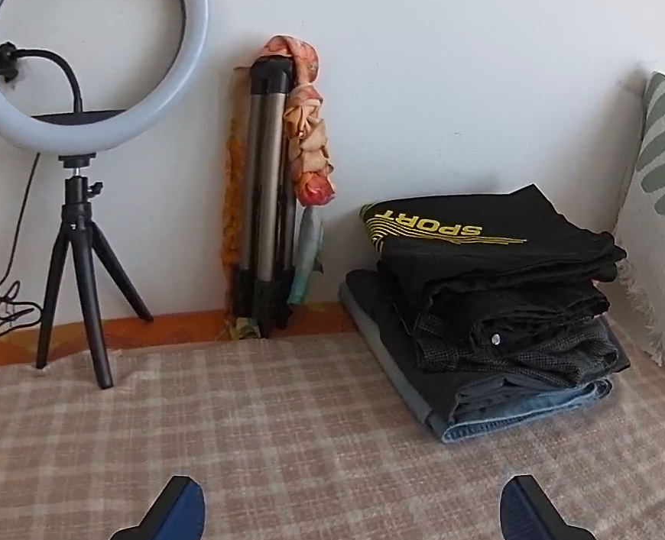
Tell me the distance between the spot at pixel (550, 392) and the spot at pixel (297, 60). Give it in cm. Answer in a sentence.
A string stretched from the spot at pixel (550, 392) to the spot at pixel (297, 60) would measure 41.0 cm.

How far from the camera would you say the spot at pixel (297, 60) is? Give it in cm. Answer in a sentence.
The estimated depth of the spot at pixel (297, 60) from the camera is 43.7 cm.

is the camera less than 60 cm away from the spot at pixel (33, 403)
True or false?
True.

